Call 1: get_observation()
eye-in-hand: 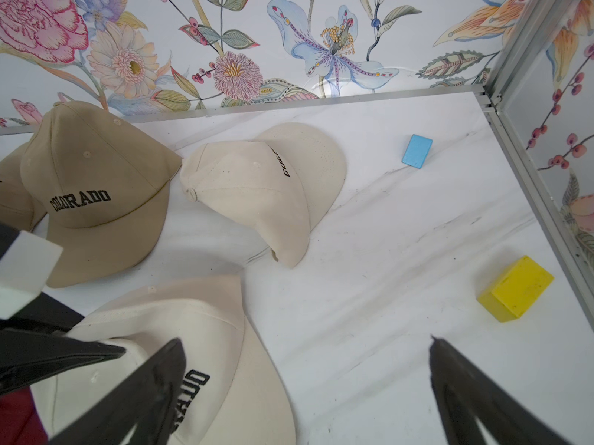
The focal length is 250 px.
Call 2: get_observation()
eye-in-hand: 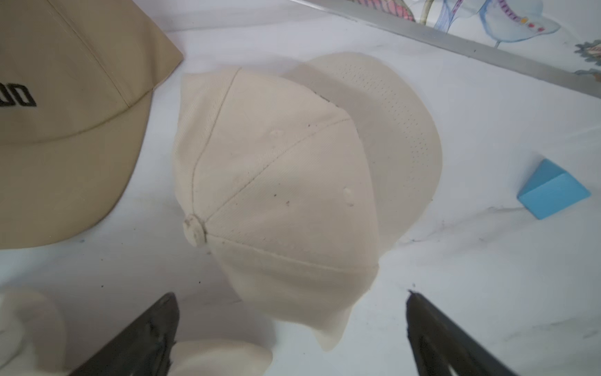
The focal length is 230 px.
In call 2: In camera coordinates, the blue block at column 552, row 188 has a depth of 220 mm.
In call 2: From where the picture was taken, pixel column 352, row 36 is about 239 mm away.
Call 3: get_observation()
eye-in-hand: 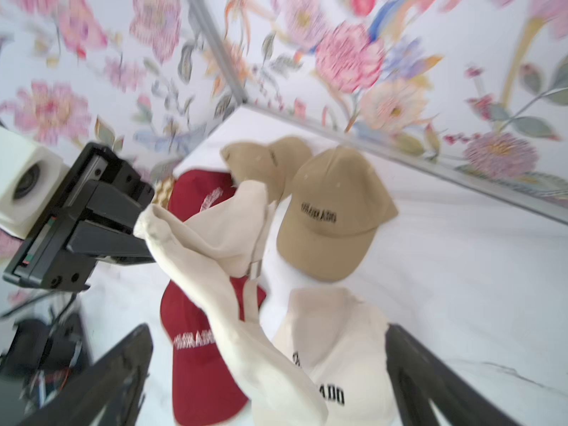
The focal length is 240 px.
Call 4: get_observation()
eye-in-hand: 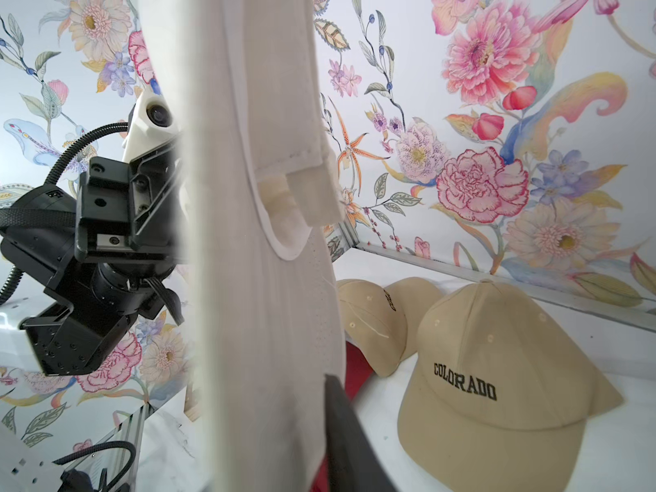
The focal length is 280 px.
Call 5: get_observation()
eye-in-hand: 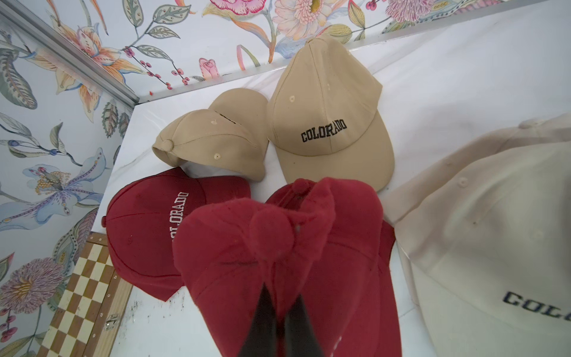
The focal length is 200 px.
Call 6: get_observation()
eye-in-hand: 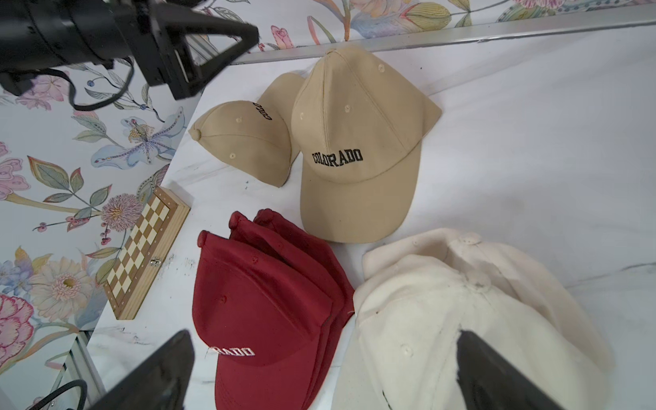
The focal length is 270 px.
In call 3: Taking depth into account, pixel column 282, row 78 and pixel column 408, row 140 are 353 mm apart.
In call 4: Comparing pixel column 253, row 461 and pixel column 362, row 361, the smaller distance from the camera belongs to pixel column 253, row 461.
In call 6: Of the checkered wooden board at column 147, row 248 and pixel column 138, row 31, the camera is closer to pixel column 138, row 31.
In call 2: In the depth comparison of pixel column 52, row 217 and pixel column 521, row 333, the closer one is pixel column 52, row 217.
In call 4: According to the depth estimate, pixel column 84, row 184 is 163 mm from the camera.
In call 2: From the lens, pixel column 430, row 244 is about 214 mm away.
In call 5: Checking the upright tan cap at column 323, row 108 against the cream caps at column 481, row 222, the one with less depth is the cream caps.
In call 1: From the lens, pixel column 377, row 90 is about 463 mm away.
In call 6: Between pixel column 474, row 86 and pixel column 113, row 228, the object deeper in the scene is pixel column 113, row 228.
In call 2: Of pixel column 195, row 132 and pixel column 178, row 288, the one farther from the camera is pixel column 178, row 288.
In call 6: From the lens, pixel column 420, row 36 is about 408 mm away.
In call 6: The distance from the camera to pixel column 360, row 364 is 274 mm.
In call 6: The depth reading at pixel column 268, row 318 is 277 mm.
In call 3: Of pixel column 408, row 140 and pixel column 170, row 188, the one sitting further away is pixel column 170, row 188.
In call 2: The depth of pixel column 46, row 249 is 172 mm.
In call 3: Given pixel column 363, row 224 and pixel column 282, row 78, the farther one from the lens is pixel column 282, row 78.
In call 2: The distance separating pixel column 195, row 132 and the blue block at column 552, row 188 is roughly 302 mm.
